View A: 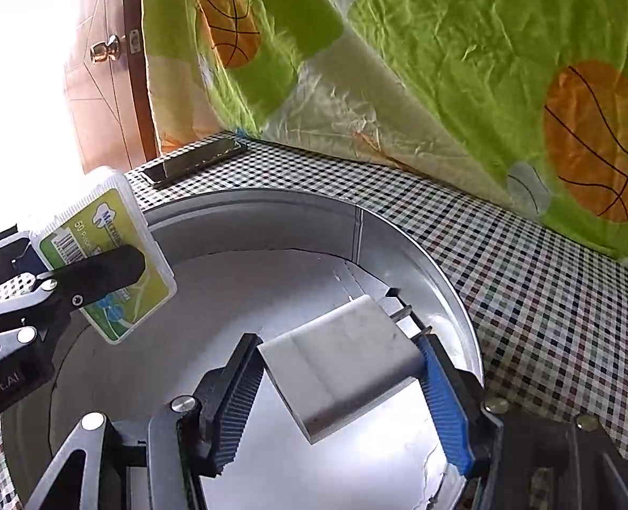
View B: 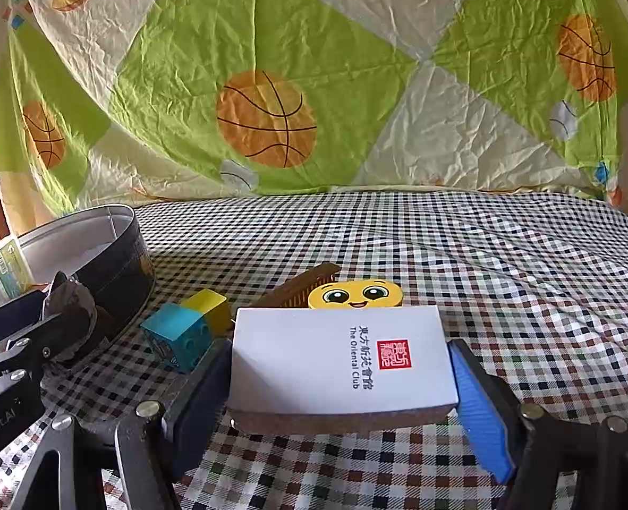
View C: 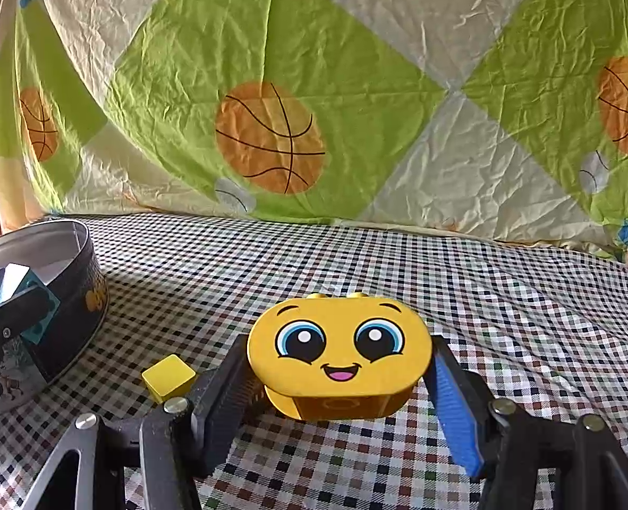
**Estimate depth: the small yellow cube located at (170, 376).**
~18.1 cm.

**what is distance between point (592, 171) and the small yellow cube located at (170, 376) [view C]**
~56.3 cm.

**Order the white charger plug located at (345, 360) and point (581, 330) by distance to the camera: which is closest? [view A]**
The white charger plug located at (345, 360).

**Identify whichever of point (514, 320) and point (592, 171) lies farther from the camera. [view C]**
Point (592, 171).

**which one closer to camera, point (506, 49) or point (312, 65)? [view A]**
Point (506, 49).

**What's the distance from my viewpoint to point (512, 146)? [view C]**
~36.2 cm.

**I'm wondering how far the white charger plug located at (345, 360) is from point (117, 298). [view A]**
~11.3 cm.

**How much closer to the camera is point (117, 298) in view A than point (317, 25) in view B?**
24.6 cm.

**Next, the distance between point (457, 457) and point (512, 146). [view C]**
~42.3 cm.

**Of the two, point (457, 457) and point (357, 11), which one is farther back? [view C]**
Point (357, 11).

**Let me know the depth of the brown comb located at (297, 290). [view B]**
~23.6 cm.

